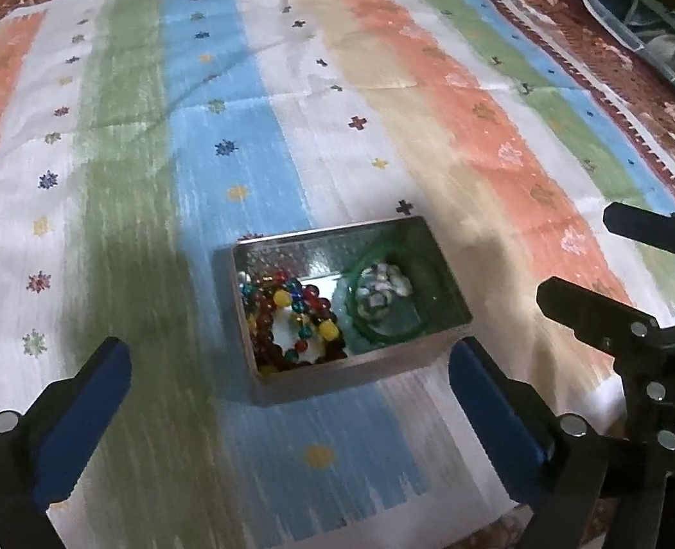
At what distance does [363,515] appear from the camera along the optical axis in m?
0.219

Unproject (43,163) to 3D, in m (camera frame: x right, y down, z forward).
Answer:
(-0.295, -0.106, 0.306)

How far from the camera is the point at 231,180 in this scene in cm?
34.2

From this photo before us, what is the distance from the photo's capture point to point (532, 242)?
1.209ft

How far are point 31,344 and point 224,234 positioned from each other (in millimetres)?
184

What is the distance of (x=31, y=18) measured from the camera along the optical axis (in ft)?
1.378

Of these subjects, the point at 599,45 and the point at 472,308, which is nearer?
the point at 472,308

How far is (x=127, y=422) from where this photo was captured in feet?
0.733

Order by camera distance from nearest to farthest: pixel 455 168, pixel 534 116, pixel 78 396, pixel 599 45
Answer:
pixel 78 396 < pixel 455 168 < pixel 534 116 < pixel 599 45

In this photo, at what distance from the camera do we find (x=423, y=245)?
280mm

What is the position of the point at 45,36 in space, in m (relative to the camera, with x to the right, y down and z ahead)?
(-0.445, -0.362, 0.402)

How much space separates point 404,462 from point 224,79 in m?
0.422

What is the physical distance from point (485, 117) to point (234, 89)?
31.5 centimetres

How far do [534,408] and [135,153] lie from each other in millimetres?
381

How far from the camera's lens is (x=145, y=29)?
43.6cm

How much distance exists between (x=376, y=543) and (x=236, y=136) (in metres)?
0.370

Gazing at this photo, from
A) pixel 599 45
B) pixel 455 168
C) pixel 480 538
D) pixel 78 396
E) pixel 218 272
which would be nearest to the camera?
pixel 78 396

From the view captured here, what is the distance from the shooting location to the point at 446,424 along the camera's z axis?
0.261m

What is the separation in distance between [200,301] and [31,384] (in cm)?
14.8

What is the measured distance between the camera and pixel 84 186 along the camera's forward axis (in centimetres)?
30.6

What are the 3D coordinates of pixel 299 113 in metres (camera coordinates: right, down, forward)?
(-0.038, -0.170, 0.393)

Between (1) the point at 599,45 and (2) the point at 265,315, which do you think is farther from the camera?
(1) the point at 599,45

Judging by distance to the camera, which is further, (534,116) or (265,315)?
(534,116)
